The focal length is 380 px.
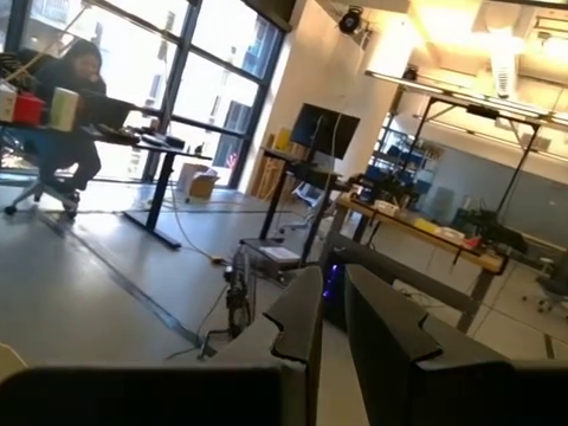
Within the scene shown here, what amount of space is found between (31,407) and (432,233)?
2873 mm

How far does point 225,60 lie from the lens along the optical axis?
15.379 ft

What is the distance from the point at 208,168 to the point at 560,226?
439.6 centimetres

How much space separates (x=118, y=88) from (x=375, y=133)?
3292 mm

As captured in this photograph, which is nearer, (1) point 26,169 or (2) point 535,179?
(1) point 26,169

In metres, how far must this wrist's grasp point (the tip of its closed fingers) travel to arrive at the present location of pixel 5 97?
2.281

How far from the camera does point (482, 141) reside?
460.7 centimetres

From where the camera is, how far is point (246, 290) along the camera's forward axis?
1925 millimetres

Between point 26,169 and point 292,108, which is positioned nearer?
point 26,169

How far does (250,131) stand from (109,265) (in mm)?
3331

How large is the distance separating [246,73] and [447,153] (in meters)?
2.781

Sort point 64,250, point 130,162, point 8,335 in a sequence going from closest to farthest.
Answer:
point 8,335, point 64,250, point 130,162

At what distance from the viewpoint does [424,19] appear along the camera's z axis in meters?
4.586

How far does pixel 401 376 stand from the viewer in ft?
0.203

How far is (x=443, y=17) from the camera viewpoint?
4.313m

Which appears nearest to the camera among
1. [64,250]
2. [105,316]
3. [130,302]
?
[105,316]

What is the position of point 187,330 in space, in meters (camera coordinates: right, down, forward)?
(-0.522, 0.641, 2.107)

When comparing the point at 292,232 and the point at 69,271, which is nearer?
the point at 69,271

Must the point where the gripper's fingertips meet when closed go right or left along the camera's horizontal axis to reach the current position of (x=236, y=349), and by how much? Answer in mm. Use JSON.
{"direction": "left", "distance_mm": 23}

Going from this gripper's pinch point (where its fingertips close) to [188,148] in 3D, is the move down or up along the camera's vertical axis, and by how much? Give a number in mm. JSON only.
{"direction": "up", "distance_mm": 535}

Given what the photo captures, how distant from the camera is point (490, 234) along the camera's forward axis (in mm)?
2928

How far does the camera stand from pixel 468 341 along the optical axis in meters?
0.062

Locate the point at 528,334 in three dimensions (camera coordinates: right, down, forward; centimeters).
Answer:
(260.4, 129.4, 392.5)

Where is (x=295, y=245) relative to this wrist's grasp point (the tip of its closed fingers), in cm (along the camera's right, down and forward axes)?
(10.3, 30.8, 374.4)

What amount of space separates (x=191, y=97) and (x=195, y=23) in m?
0.811

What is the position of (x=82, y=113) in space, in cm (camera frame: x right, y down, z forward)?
(-117.7, -58.5, 227.9)

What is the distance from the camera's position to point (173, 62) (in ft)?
13.601
